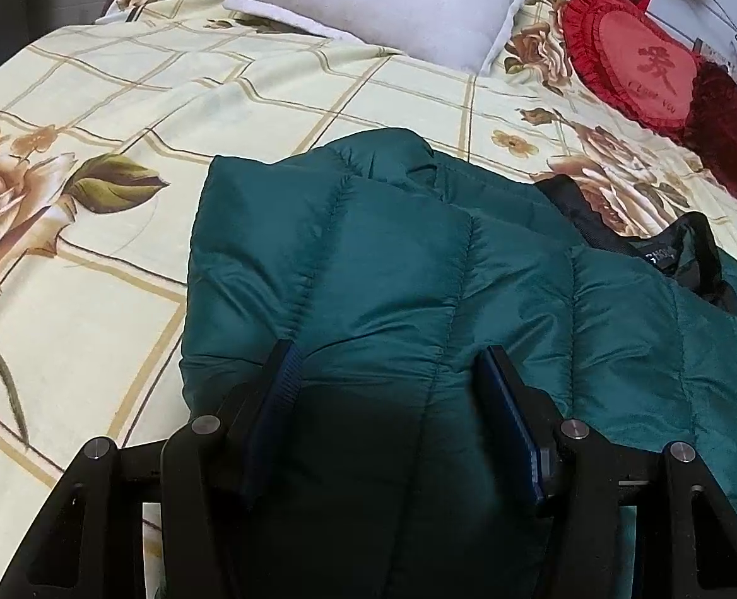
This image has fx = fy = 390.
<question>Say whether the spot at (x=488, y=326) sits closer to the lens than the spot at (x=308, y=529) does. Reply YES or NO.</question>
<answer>NO</answer>
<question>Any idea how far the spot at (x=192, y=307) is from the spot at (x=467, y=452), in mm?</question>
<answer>about 86mm</answer>
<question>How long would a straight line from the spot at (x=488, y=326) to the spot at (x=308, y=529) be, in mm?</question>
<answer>about 74mm</answer>
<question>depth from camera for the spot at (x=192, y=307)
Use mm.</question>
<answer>about 109mm</answer>
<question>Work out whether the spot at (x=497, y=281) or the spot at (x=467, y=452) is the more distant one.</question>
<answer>the spot at (x=497, y=281)</answer>
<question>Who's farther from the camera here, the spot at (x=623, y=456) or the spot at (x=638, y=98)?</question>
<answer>the spot at (x=638, y=98)</answer>
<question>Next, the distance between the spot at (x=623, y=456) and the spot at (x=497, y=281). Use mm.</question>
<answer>about 67mm</answer>
